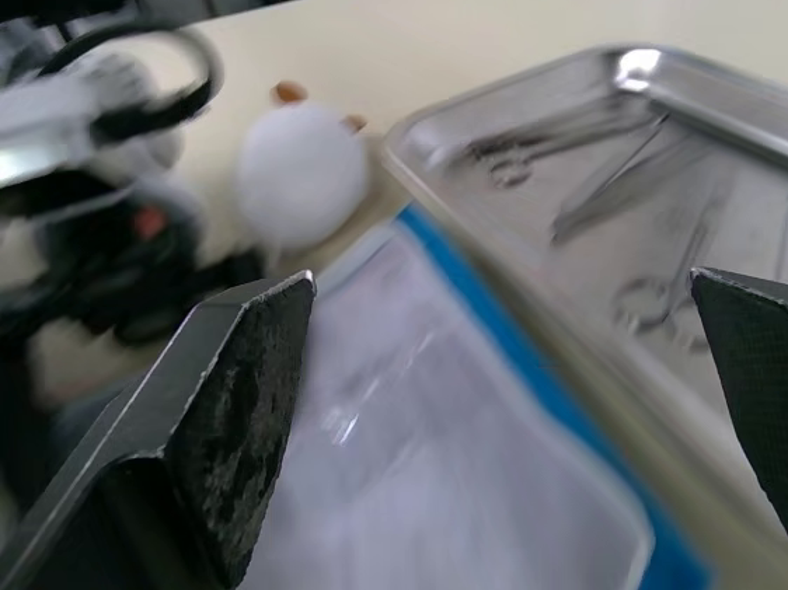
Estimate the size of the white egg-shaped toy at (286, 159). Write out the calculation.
Actual span ≈ 6.4 cm
Edges: (253, 126), (345, 218)
Span in pixels = sqrt((345 - 253)^2 + (218 - 126)^2) = 130 px
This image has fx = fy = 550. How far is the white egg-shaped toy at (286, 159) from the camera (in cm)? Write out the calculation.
Distance from the camera = focal length * actual span / span in pixels = 550 * 6.4 / 130 = 27.1 cm
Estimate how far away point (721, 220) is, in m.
0.253
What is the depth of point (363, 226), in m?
0.271
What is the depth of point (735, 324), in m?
0.086
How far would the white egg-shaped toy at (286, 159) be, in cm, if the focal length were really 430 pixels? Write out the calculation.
Distance from the camera = focal length * actual span / span in pixels = 430 * 6.4 / 130 = 21.2 cm
